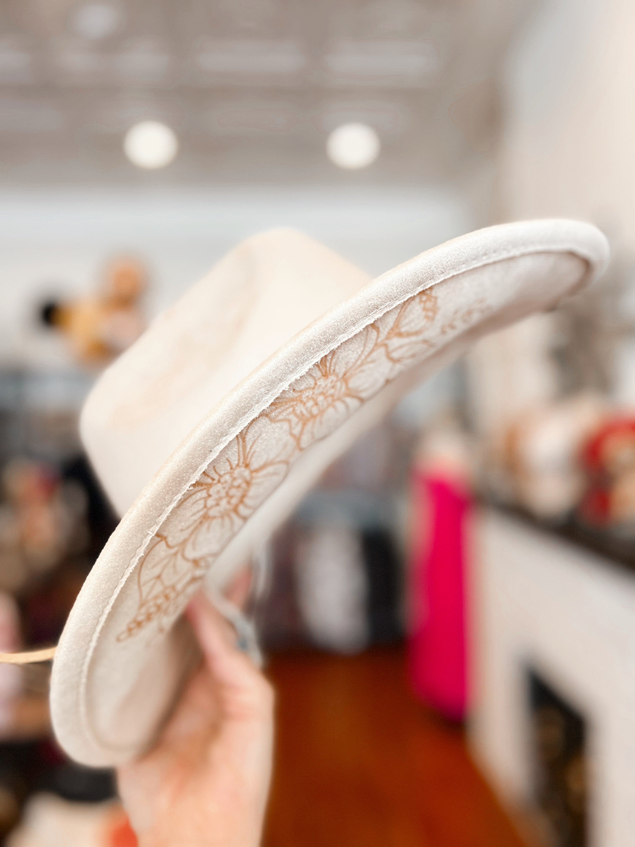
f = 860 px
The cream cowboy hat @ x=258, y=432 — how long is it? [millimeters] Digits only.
340
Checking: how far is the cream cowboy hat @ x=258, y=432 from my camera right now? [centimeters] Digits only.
39.6
